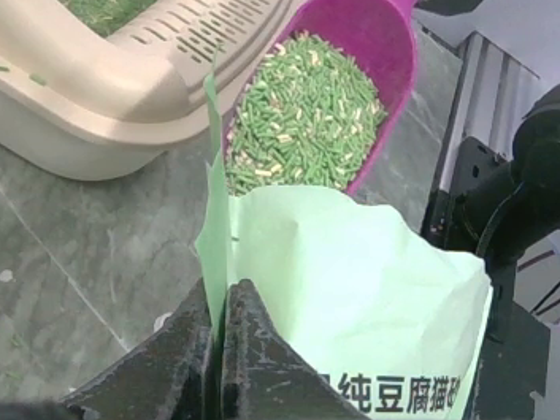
Measured from the camera, the spot at (397, 232) is 22.1 centimeters away.
Looking at the spot at (108, 325) and the spot at (543, 156), the one further back is the spot at (543, 156).
The spot at (72, 347) sits 34.6 centimeters from the camera.
The distance from the camera to the spot at (405, 176) is 56.1 centimeters.
